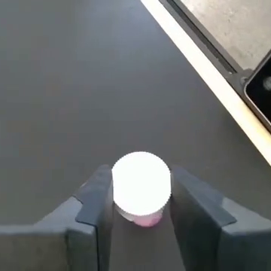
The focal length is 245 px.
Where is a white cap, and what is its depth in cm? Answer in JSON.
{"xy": [141, 181], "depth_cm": 10.2}
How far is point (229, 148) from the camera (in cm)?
17.3
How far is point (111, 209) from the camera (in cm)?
8.6
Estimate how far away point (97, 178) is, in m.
0.09
